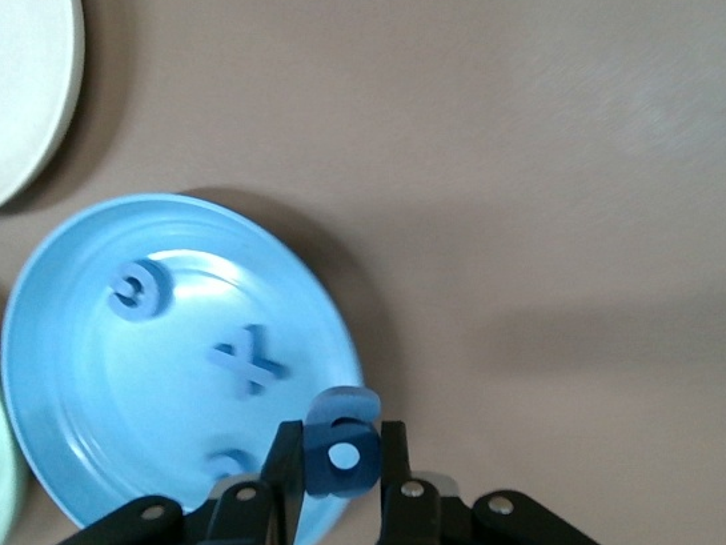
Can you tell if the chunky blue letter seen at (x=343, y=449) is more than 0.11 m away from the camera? Yes
